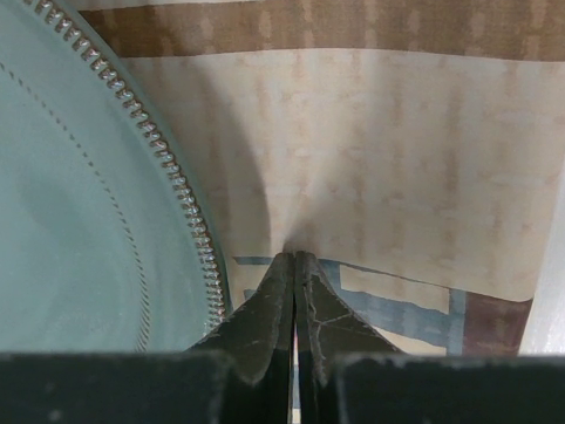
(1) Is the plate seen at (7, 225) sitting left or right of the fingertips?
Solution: left
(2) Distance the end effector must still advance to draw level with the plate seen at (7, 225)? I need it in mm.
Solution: 13 millimetres
